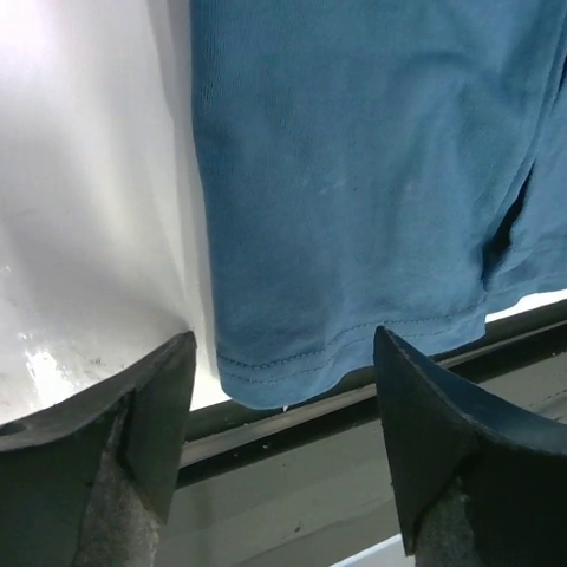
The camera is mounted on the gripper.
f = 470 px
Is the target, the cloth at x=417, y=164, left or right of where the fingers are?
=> right
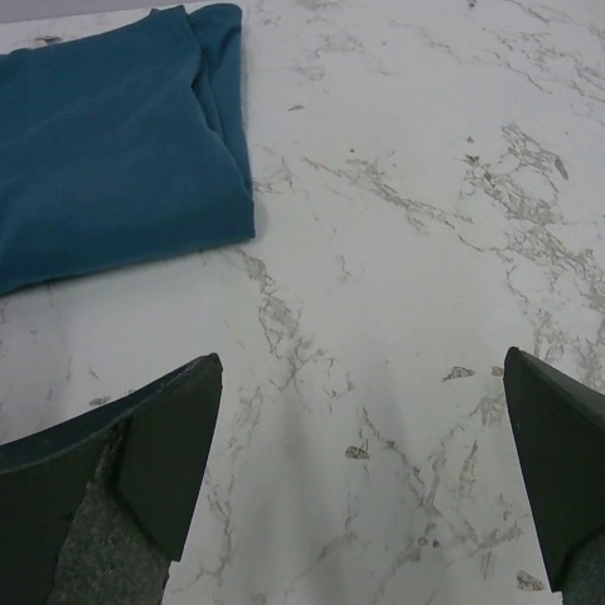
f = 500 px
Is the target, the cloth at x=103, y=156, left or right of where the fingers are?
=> left
